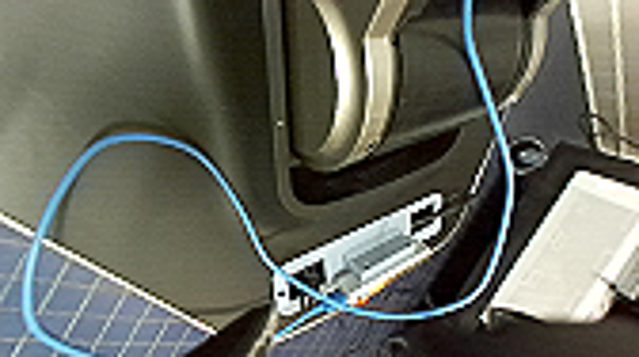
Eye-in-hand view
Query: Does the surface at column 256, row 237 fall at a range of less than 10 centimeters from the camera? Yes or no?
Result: No
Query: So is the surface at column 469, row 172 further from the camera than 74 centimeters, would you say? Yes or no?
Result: No
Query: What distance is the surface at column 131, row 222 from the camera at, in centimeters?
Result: I'd say 20.3 centimeters.
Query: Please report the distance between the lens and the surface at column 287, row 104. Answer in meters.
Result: Estimated at 0.208 meters.
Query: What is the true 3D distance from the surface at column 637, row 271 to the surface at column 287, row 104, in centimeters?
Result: It comes to 105.0 centimeters.
